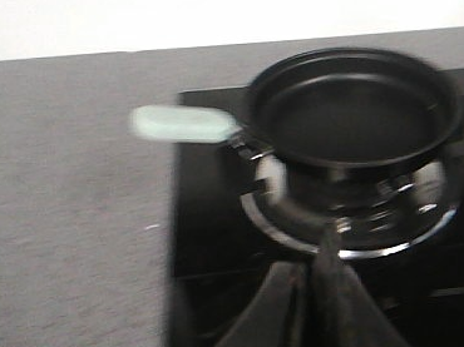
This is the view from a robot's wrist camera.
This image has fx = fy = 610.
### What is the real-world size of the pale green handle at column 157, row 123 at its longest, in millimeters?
My estimate is 69mm.

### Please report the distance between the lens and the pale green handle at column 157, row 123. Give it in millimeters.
386mm or so.

